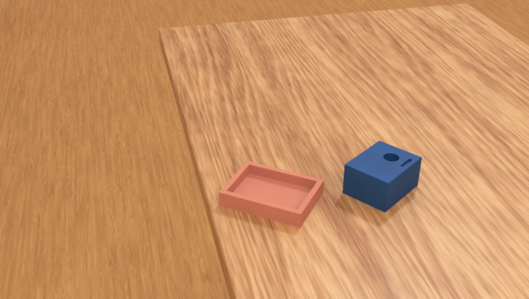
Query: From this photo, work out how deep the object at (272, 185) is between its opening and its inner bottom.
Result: 0.5 inches
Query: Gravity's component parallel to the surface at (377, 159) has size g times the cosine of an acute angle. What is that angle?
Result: 90 deg
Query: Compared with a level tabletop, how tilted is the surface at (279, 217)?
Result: 90 deg
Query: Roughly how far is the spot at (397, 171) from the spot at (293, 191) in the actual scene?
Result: 5.2 inches
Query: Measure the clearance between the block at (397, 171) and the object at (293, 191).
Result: 0.9 inches
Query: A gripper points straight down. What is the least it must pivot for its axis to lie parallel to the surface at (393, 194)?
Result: 0 deg
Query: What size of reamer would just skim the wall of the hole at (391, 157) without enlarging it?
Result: 0.8 inches
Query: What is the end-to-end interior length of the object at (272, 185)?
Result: 3.7 inches
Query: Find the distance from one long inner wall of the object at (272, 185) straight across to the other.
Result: 2.6 inches
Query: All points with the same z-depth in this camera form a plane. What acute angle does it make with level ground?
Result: 59 deg
